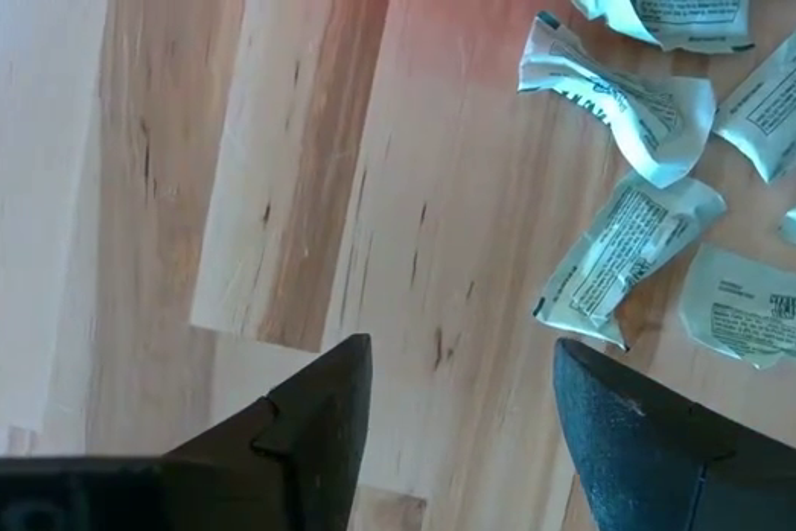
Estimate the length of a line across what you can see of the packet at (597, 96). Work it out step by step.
Actual size ≈ 5.9 cm
Opposite edges: (520, 64), (704, 142)
Apparent size = √((704 − 520)² + (142 − 64)²) = 200 px
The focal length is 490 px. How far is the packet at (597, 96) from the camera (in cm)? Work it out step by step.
Distance = focal length × actual size ÷ apparent size = 490 × 5.9 ÷ 200 = 14.5 cm
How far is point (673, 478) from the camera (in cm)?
6.6
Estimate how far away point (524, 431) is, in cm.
15.6
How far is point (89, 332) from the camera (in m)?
0.161
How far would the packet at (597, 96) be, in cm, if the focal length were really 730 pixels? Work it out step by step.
Distance = focal length × actual size ÷ apparent size = 730 × 5.9 ÷ 200 = 21.5 cm
